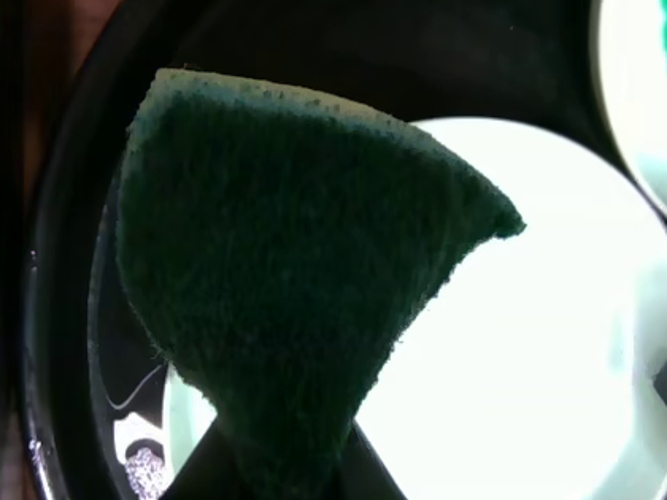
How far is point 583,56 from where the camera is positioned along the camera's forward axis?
0.182m

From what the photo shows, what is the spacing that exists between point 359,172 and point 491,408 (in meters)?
0.150

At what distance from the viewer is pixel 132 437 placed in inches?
6.34

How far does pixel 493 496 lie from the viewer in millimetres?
198

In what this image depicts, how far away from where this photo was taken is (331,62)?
0.161 metres

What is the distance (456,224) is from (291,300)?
0.083 feet

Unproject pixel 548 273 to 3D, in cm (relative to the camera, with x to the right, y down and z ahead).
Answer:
(7.5, 0.8, 18.8)

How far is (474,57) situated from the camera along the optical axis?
0.567 ft

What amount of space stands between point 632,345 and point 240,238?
18.3 cm

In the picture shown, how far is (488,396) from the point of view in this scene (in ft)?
0.625

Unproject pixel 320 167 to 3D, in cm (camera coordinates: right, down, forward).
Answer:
(-0.2, -1.1, 6.7)

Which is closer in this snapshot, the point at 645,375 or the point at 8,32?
the point at 8,32

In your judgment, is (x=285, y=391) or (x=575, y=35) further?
(x=575, y=35)

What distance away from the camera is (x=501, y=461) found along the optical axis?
0.197m

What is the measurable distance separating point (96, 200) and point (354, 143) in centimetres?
10.7

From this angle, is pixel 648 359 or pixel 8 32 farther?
pixel 648 359

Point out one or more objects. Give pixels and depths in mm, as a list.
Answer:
- dark green sponge (281, 253): 67 mm
- plate (553, 350): 194 mm

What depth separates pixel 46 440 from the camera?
0.475 ft
